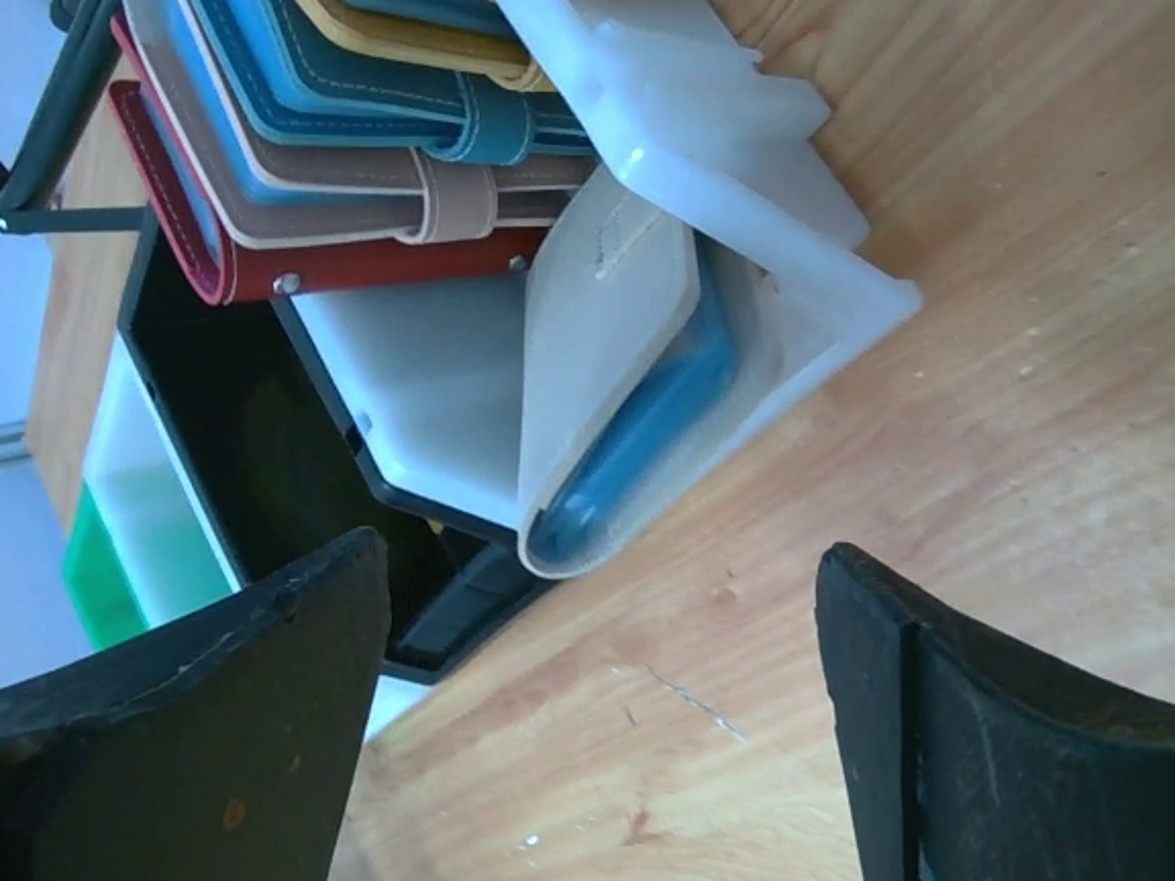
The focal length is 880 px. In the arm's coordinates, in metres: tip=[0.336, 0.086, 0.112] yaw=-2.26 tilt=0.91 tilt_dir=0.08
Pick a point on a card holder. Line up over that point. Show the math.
Card holder: at (239, 274)
Going straight down, the gripper lands at: (877, 436)
Offset right in the picture ≈ -0.106 m
Offset up in the picture ≈ 0.042 m
Picture right, in the arm's axes = (cos(yaw), sin(yaw)) = (cos(-2.26), sin(-2.26)) = (-0.636, -0.772)
Picture up, in the arm's axes = (-sin(yaw), cos(yaw)) = (0.772, -0.636)
Move = offset right × picture right + offset up × picture up = -0.106 × (-0.636, -0.772) + 0.042 × (0.772, -0.636) = (0.100, 0.055) m
Target = tip + move = (0.336, 0.086) + (0.100, 0.055) = (0.436, 0.141) m
Length of the move = √(0.100² + 0.055²) = 0.114 m
Lined up to begin with (within 0.02 m)? 0.114 ≥ 0.02, so no
